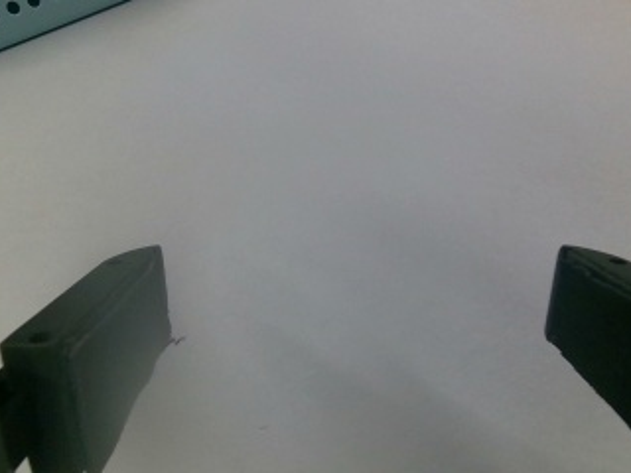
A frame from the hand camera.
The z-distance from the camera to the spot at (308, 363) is 14.4 cm.
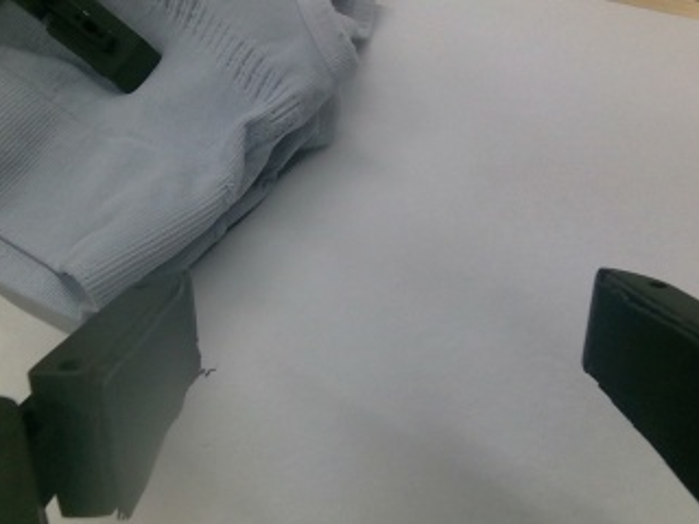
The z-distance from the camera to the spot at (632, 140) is 23.2 cm.
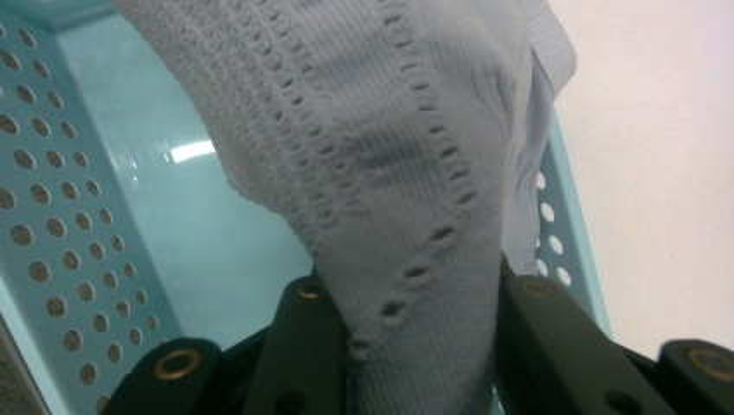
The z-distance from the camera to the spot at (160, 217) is 21.0 cm.
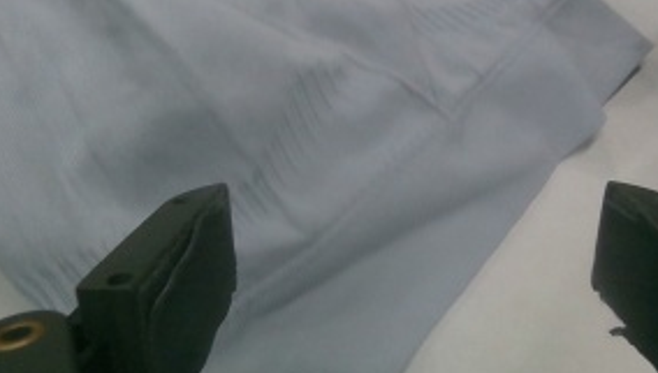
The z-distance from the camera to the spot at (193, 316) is 8.1 cm.
